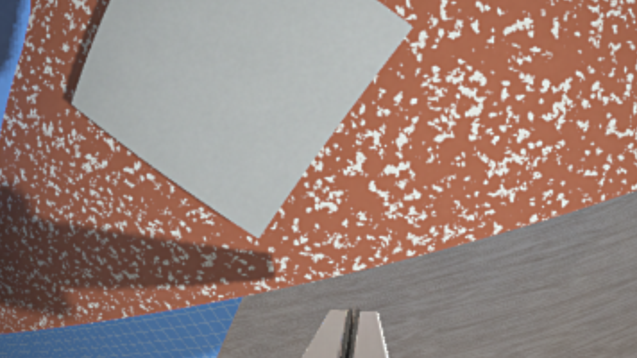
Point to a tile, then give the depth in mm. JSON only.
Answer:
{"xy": [231, 56], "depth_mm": 94}

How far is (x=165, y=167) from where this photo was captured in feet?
0.359

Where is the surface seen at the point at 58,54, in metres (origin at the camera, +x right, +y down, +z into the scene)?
(-0.083, -0.037, 0.112)

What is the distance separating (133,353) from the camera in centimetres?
123.7

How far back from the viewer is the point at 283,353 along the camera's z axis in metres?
0.586

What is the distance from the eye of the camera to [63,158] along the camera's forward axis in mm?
127

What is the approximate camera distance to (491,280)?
1.797 feet

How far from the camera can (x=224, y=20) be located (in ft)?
0.298

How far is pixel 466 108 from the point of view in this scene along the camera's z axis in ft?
0.324

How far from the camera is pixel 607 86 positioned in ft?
0.291

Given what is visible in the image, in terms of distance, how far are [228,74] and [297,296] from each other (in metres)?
0.653

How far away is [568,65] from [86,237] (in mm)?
163

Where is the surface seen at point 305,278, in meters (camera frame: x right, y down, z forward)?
(-0.005, 0.031, 0.128)
